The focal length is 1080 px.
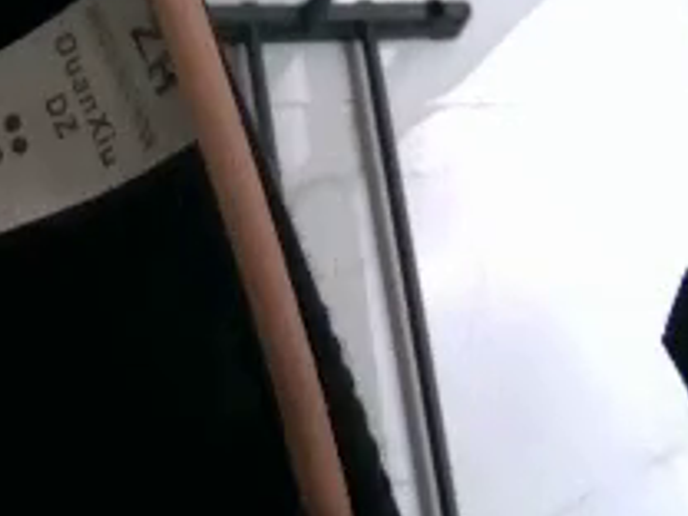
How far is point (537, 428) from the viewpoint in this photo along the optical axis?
49.20 inches

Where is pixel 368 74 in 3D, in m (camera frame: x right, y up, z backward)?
(0.023, 0.212, -1.289)

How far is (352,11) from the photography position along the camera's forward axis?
1.274m

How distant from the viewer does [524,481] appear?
1.228 metres

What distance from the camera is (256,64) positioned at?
1.247m

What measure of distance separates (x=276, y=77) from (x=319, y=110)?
0.206ft

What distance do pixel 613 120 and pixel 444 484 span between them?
505 mm

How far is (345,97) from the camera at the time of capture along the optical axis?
1286 millimetres

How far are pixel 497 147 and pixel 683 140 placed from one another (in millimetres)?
244

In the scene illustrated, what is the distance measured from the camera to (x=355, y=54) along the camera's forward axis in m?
1.299

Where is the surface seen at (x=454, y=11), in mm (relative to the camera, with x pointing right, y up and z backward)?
(122, 285, -1309)

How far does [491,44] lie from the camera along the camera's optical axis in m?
1.360

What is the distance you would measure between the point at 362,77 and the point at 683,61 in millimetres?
422

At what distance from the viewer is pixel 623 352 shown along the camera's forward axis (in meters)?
1.307

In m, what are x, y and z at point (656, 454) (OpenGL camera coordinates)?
(0.350, -0.226, -1.286)

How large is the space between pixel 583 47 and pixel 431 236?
12.84 inches

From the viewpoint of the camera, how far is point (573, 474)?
1.248 m

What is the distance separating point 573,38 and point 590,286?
12.31 inches
